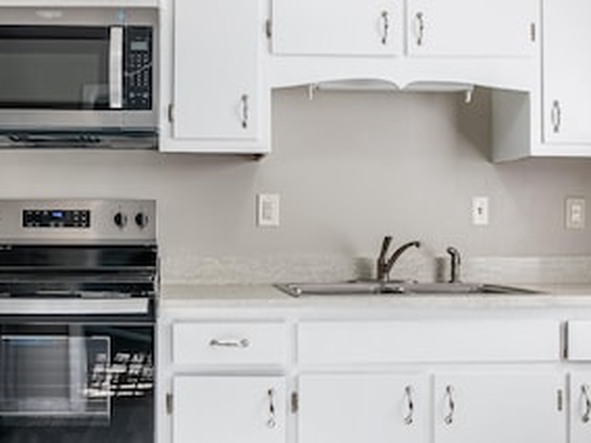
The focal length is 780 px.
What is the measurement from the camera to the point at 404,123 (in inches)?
124

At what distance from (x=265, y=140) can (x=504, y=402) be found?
45.5 inches

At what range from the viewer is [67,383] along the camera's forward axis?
7.56ft

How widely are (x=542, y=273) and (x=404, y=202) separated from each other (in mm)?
604

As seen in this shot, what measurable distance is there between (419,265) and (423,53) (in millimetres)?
817

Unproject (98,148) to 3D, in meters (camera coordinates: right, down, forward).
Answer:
(-0.75, -0.28, 2.90)

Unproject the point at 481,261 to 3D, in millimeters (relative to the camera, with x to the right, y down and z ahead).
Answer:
(706, 155, 3183)

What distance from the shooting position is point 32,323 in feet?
7.44

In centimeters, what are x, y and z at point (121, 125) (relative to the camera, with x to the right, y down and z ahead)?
(-59, -32, 258)

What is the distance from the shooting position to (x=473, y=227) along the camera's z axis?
3199mm

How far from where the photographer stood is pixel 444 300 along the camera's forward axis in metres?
2.53

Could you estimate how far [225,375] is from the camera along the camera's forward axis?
2.42 meters

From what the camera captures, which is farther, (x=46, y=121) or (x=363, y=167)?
(x=363, y=167)

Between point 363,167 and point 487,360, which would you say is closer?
point 487,360

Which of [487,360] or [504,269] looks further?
[504,269]

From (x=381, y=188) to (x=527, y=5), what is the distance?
32.2 inches

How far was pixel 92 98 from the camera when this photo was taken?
2.55 m

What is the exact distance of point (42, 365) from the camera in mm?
2288

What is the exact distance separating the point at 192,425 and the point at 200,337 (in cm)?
27

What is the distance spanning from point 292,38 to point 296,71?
117 millimetres

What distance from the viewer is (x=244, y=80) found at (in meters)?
2.75
